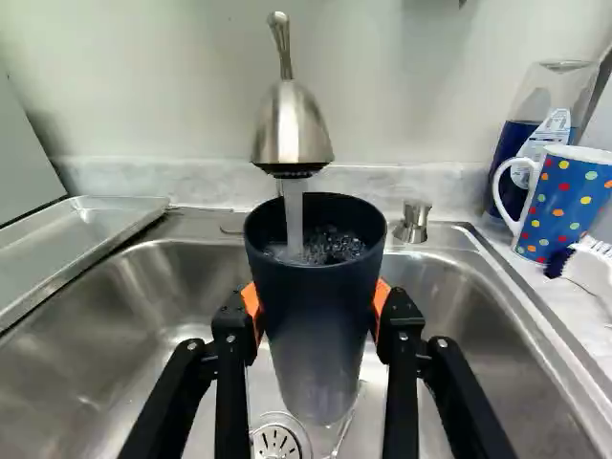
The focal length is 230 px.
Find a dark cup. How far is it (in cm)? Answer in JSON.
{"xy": [317, 306], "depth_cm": 9.5}
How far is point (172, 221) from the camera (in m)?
0.43
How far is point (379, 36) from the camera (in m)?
0.33
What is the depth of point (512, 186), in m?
0.33
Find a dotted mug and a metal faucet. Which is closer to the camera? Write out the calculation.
Dotted mug: at (570, 179), depth ~ 25.7 cm
Metal faucet: at (411, 229), depth ~ 35.1 cm
Depths: 25.7 < 35.1
Closer to the camera: dotted mug
